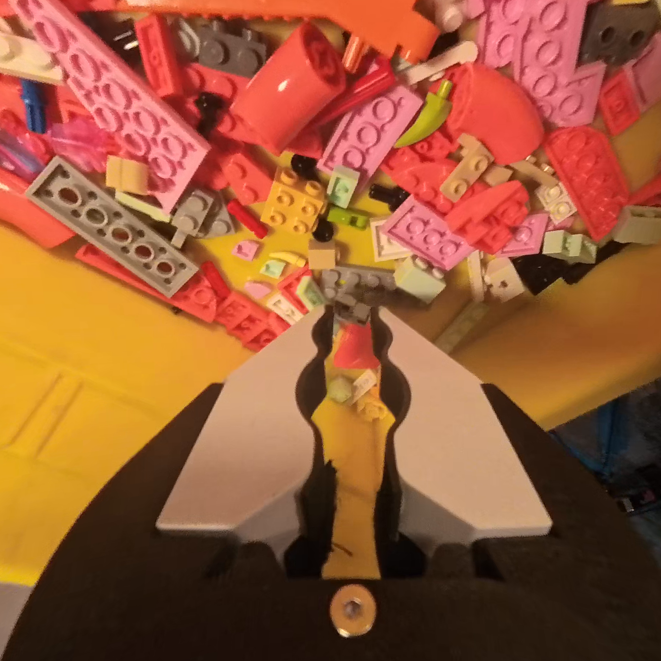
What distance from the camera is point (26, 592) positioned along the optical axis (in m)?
1.872

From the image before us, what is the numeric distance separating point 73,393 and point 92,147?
0.069 m

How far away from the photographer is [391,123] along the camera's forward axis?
0.111 metres

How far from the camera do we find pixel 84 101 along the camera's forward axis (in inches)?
4.26

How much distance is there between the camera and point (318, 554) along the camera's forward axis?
13.6cm

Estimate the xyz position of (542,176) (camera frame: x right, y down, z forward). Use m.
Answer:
(0.068, -0.049, 0.120)

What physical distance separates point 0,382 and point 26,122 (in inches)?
2.76

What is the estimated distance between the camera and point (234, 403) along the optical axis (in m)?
0.091

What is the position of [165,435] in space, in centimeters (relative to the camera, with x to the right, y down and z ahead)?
(-3.4, 2.3, 8.2)

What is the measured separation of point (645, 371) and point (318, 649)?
0.134 metres

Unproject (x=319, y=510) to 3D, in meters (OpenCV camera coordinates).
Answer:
(-0.004, 0.070, 0.145)

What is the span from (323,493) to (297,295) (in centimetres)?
7.9

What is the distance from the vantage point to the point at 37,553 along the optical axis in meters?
0.092

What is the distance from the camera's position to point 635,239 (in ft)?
0.429

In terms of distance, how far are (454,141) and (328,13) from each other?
4.9 centimetres

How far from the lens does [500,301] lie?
0.160 m

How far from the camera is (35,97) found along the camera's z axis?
11.0cm

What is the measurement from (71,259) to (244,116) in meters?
0.084
